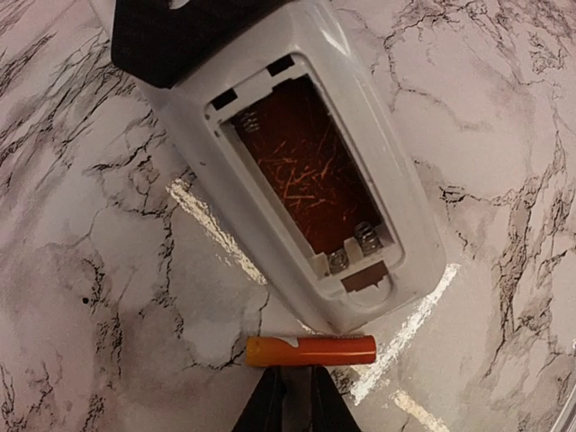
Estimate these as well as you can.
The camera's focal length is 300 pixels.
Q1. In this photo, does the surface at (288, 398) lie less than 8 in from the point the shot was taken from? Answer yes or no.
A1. yes

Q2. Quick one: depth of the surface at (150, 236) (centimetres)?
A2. 10.7 cm

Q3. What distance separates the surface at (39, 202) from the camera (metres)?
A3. 0.107 m

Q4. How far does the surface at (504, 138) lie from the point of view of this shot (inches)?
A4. 5.2 in

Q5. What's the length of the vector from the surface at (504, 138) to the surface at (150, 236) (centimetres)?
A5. 17.7 cm

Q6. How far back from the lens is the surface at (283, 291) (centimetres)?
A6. 8.6 cm

